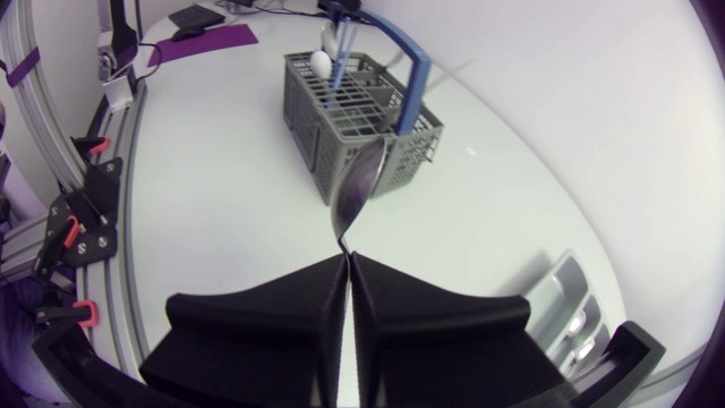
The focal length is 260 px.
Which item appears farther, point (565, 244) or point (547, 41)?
point (547, 41)

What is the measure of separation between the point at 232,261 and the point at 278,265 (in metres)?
0.054

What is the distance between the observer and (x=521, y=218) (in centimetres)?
40.8

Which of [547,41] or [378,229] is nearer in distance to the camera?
[378,229]

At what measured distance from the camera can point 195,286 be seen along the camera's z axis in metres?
0.235

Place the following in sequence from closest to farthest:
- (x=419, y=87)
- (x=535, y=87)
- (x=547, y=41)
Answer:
(x=419, y=87), (x=547, y=41), (x=535, y=87)

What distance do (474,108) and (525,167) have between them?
225mm

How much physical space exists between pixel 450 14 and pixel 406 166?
27.54 inches

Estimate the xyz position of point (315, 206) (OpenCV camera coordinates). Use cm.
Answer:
(-4.8, 2.1, 33.6)

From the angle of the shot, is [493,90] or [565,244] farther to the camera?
[493,90]

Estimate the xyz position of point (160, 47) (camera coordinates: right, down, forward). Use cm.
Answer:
(-63.9, -48.0, 57.8)

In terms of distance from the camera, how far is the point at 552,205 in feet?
1.502

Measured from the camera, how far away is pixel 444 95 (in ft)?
2.095

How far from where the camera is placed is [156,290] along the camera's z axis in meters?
0.216

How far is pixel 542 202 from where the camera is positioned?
17.94 inches

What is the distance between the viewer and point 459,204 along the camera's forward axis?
393 mm

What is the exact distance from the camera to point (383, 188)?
0.350m

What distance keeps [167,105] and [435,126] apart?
50.1cm

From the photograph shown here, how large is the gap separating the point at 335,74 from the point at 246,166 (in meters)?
0.182

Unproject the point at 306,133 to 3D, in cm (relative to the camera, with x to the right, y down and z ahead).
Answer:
(-6.2, -7.9, 34.3)

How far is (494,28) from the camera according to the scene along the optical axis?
566mm

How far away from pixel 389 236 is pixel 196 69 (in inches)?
23.23

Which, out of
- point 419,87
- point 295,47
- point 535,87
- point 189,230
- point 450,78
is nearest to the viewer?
point 419,87
